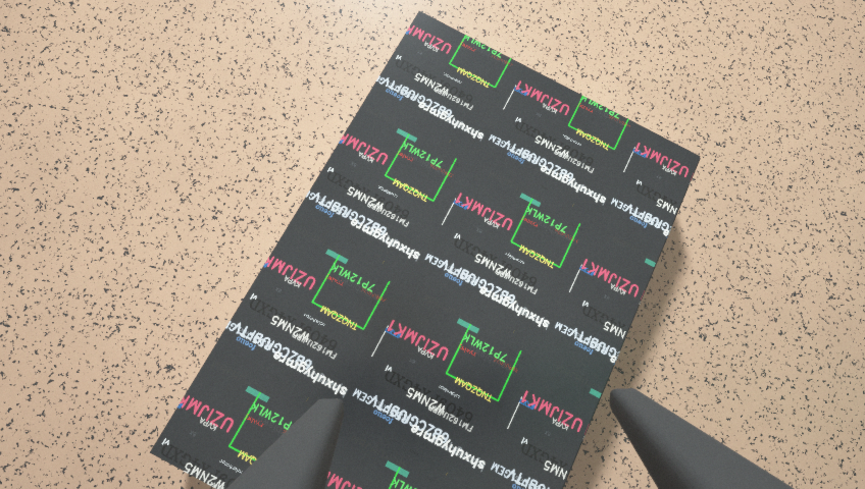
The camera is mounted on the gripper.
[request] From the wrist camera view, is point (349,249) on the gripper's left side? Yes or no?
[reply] Yes
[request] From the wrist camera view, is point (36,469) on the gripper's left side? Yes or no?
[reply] Yes
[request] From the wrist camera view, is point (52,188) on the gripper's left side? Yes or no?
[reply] Yes
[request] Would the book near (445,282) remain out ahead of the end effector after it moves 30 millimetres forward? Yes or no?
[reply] Yes
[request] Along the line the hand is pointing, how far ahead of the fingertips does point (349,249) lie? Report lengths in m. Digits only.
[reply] 0.082
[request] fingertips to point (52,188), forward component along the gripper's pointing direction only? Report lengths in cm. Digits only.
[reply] 11.2
